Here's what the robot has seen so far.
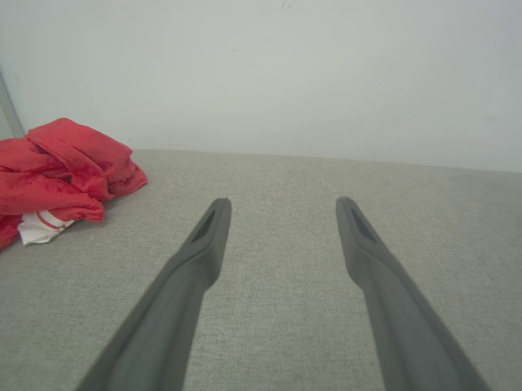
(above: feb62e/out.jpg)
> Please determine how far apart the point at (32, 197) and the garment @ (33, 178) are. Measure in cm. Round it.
2cm
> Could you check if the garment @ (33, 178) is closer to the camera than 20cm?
nope
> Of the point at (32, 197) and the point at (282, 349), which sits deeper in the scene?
the point at (32, 197)
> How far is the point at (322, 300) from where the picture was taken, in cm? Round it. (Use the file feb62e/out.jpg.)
22cm
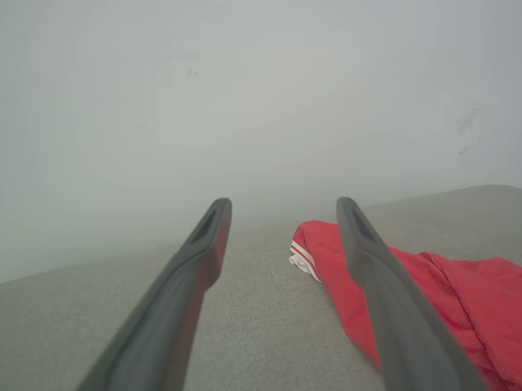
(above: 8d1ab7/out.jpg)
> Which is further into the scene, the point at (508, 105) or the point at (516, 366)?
the point at (508, 105)
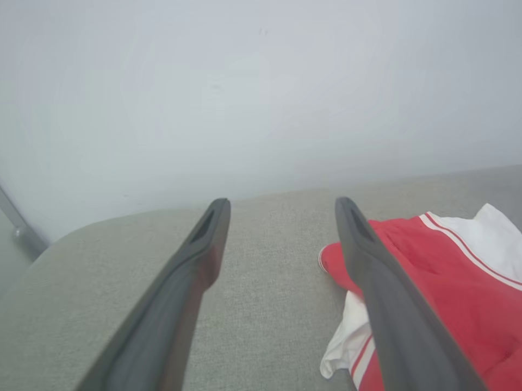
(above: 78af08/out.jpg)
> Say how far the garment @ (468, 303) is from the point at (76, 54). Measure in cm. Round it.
70cm
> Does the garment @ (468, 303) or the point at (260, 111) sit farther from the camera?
the point at (260, 111)
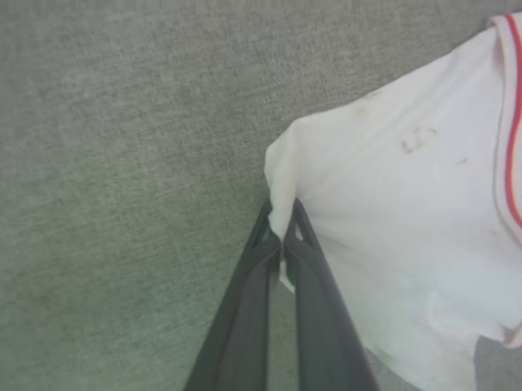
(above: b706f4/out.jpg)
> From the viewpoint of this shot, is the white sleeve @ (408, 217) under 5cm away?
nope
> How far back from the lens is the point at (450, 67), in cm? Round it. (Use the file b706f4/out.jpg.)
9cm
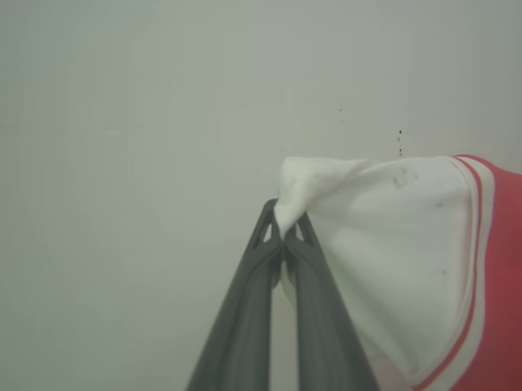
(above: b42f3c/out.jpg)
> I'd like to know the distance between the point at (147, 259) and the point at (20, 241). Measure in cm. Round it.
11cm
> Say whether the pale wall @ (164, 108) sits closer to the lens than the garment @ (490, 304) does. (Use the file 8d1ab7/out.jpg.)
nope
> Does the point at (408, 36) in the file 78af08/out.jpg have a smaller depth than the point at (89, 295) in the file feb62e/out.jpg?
nope
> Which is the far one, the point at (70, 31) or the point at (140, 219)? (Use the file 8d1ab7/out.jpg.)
the point at (140, 219)
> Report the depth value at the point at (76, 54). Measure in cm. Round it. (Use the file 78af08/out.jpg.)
50cm
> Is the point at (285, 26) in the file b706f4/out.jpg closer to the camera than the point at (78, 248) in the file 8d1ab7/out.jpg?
yep
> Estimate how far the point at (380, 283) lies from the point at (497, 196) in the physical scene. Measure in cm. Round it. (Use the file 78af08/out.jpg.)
45cm
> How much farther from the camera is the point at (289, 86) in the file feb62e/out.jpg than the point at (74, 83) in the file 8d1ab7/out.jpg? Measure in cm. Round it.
13cm
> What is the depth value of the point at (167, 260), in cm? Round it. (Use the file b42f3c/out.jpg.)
28cm
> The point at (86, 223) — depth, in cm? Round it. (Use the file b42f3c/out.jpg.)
27cm
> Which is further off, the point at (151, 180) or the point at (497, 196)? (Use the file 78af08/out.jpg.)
the point at (151, 180)
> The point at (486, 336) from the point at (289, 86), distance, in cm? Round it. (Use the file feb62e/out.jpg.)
56cm
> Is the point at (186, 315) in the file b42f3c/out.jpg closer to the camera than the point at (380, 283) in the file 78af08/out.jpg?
nope
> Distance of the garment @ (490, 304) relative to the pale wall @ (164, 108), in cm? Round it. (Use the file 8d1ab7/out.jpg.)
56cm
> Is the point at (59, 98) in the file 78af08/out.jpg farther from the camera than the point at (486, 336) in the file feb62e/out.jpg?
yep
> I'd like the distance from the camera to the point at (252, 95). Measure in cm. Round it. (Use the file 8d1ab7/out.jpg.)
54cm
